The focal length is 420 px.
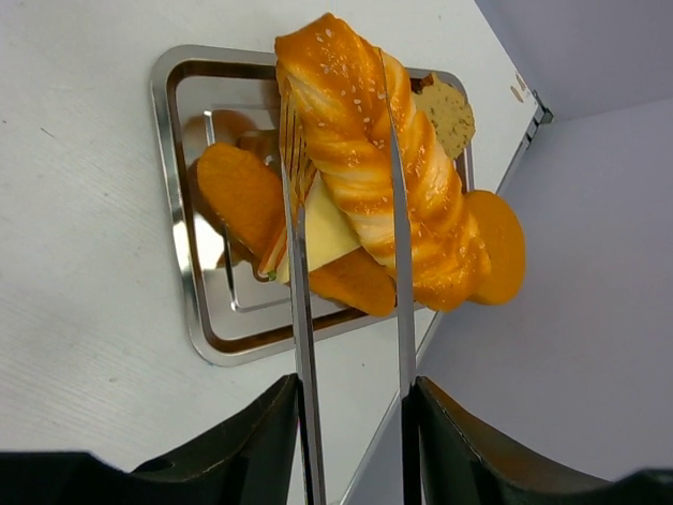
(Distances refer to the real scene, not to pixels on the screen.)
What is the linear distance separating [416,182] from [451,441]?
9.01 inches

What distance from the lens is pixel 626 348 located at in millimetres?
355

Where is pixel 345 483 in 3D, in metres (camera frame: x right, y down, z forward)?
(0.010, 0.259, 0.465)

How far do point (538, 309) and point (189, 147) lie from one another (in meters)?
0.368

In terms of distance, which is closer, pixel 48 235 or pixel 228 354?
pixel 48 235

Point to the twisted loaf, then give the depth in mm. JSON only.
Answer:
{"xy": [349, 147], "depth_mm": 260}

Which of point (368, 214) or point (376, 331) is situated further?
point (376, 331)

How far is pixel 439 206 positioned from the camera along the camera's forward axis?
0.303 m

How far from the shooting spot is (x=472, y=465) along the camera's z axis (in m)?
0.062

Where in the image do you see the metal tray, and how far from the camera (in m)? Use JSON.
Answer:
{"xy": [165, 158], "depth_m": 0.325}

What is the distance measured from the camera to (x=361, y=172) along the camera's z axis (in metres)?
0.265

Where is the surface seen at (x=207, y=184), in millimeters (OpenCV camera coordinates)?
(-96, -50, 317)

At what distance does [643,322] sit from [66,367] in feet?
1.536

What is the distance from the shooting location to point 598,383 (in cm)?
35.6

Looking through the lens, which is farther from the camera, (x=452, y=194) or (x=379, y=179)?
(x=452, y=194)

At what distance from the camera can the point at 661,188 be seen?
41.1 centimetres

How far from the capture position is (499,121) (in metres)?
0.539

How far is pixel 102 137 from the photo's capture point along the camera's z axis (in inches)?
11.94

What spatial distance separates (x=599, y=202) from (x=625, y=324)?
148 mm
